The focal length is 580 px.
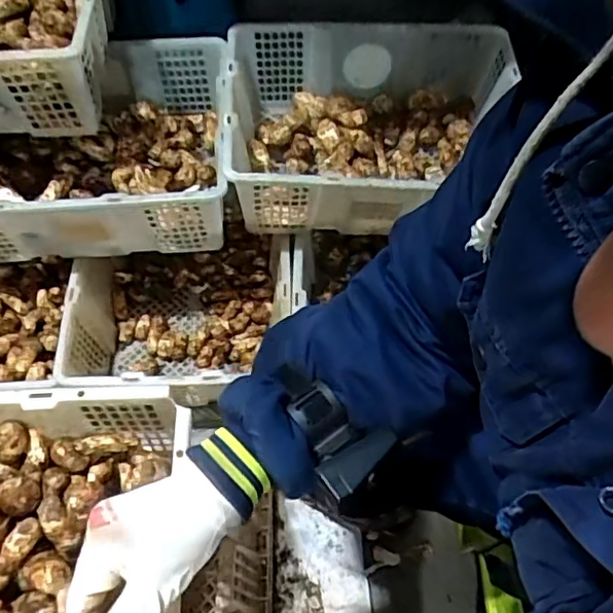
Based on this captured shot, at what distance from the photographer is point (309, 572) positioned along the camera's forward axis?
866 millimetres

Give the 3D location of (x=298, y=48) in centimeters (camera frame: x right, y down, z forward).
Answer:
(-1.3, -44.7, 101.0)

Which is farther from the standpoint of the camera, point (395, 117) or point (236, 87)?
point (395, 117)

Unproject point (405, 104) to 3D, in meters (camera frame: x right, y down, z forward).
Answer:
(0.179, -0.365, 1.051)

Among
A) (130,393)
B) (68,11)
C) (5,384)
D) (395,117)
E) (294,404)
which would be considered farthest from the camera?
(395,117)

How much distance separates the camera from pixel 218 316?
106.7 centimetres

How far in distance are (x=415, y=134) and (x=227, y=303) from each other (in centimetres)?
45.3

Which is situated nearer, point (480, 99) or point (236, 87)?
point (236, 87)

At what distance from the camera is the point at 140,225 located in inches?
34.89

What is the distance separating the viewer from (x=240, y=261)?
112.2 centimetres

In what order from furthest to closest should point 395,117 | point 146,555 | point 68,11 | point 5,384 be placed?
point 395,117
point 5,384
point 68,11
point 146,555

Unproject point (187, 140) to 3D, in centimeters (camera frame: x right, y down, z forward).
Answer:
(-20.4, -28.6, 100.1)

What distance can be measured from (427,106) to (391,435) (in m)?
0.80

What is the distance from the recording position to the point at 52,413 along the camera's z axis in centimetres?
60.4

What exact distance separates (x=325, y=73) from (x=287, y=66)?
2.95 inches

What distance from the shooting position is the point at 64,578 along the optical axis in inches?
22.40

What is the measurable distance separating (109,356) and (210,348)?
0.18 m

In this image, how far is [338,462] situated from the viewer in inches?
16.19

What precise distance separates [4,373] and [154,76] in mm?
552

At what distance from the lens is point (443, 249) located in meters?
0.37

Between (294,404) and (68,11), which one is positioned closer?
(294,404)

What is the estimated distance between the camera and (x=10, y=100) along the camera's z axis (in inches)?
30.65

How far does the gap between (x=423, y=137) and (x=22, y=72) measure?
0.64m
